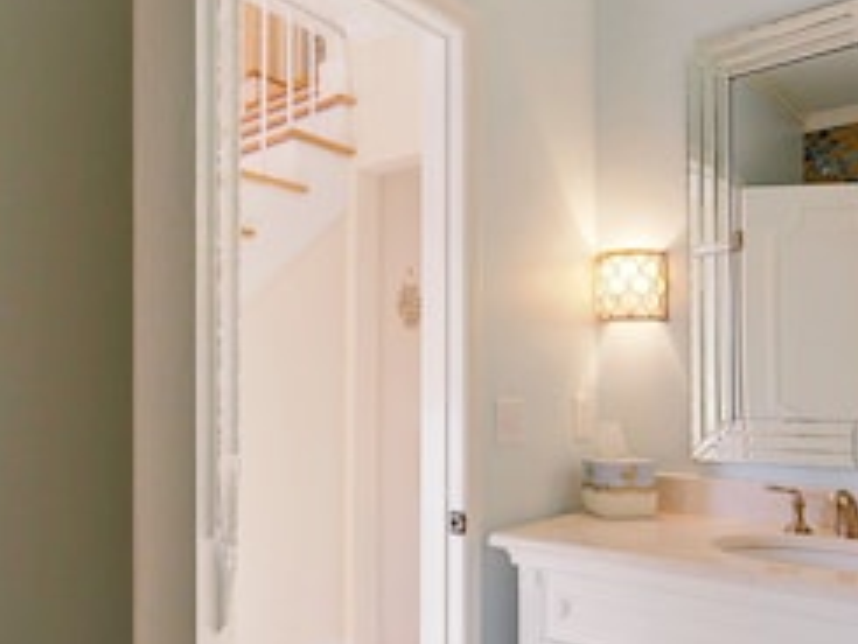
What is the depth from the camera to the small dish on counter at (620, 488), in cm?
196.9
